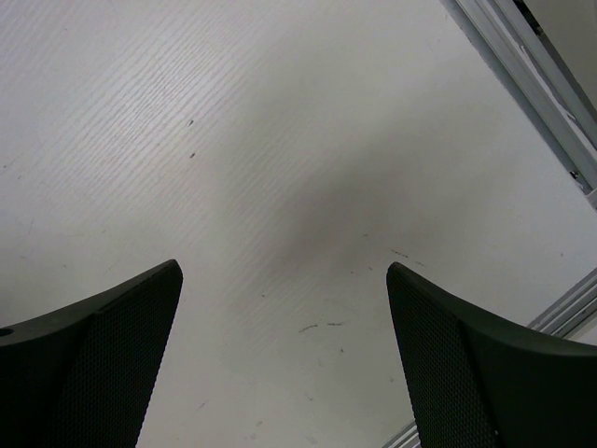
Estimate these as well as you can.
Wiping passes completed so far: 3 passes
<question>Please give distance of point (x=334, y=427) from the table near (x=280, y=140). Roughly is fine. Use a full sentence.</question>
<answer>The estimated distance from the table near (x=280, y=140) to point (x=334, y=427) is 10 in.</answer>
<question>Need depth of the table near (x=280, y=140) from the camera. Roughly is fine. Use a full sentence.</question>
<answer>From the lens, the table near (x=280, y=140) is about 10 in away.</answer>
<question>Give me the range from the camera to point (x=240, y=184). Roughly is fine. Use a full sentence.</question>
<answer>Relative to the camera, point (x=240, y=184) sits at a depth of 10 in.</answer>
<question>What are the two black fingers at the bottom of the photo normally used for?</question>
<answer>They are normally used for grasping and holding objects.</answer>
<question>Which one is closer up, point (x=206, y=83) or point (x=474, y=423)? Use a full sentence.</question>
<answer>Measured from the camera, the closer of point (x=206, y=83) and point (x=474, y=423) is point (x=474, y=423).</answer>
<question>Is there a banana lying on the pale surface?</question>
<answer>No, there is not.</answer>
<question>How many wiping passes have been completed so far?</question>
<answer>So far, 3 passes have been completed.</answer>
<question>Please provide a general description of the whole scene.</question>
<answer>The photo shows a pale, flat surface marked with small dark scuffs and specks. Two black, textured gripper fingers extend into view from the lower part of the image. Silver-grey metal rails are visible along the right side.</answer>
